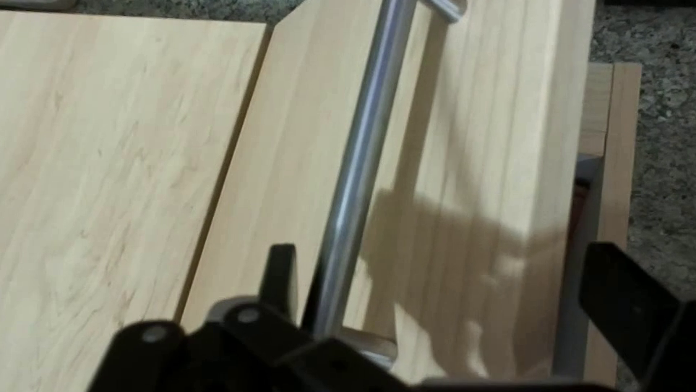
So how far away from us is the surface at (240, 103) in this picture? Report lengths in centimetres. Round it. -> The depth is 38 cm.
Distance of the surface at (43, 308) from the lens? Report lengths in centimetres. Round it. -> I'd estimate 36 cm.
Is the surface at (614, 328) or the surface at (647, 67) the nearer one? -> The closer one is the surface at (614, 328).
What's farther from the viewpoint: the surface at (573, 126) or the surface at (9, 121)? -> That's the surface at (9, 121).
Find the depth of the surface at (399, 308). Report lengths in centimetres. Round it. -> Depth: 17 cm.
